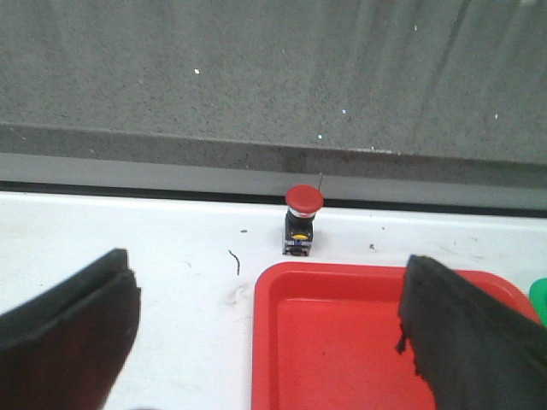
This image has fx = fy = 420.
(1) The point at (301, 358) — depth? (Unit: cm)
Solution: The depth is 37.2 cm.
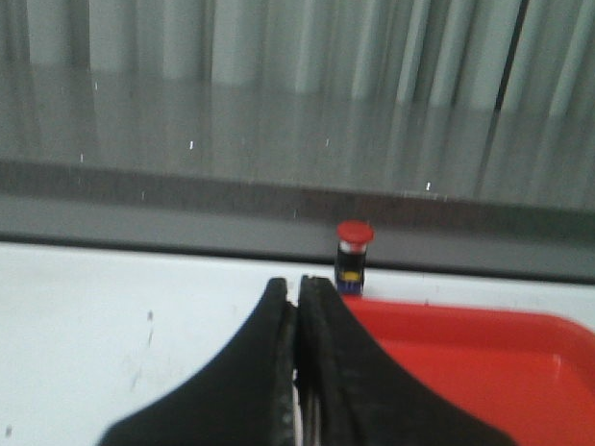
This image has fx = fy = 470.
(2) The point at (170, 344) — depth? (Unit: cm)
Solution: The depth is 40.9 cm.
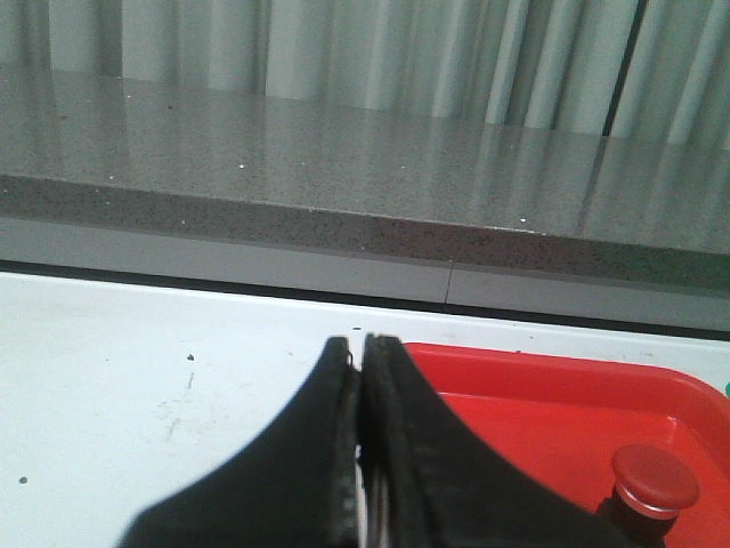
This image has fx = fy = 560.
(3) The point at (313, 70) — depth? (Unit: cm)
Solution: The depth is 110.1 cm.
